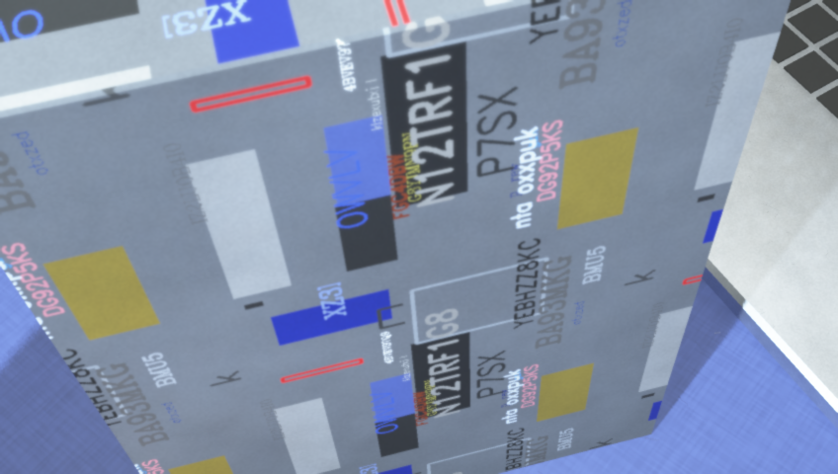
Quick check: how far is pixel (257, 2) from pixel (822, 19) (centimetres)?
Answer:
33.6 cm
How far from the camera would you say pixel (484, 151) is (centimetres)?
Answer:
22.8 cm
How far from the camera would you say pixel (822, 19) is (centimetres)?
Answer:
46.7 cm
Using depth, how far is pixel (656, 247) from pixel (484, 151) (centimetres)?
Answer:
7.0 cm
